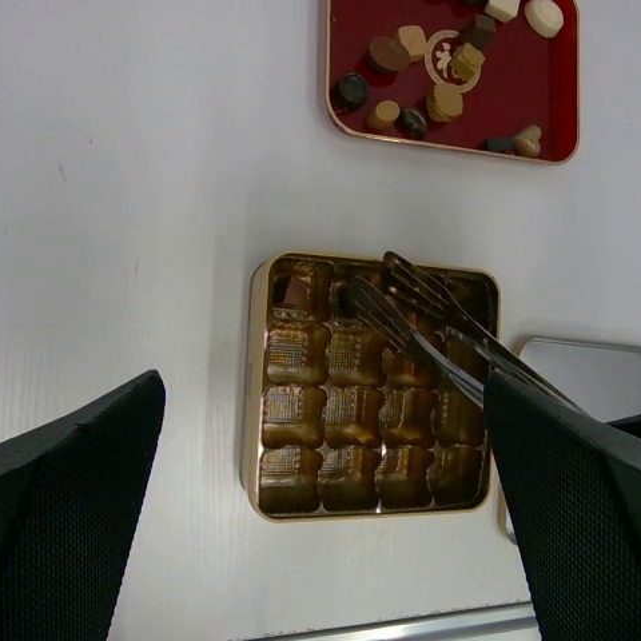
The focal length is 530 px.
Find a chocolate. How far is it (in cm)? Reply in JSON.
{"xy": [441, 100], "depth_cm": 42.3}
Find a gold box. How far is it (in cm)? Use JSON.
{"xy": [257, 402], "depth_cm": 34.9}
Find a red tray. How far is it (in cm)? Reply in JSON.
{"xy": [550, 80], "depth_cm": 47.9}
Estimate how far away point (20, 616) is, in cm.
8.1
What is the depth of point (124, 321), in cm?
36.6
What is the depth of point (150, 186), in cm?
37.3
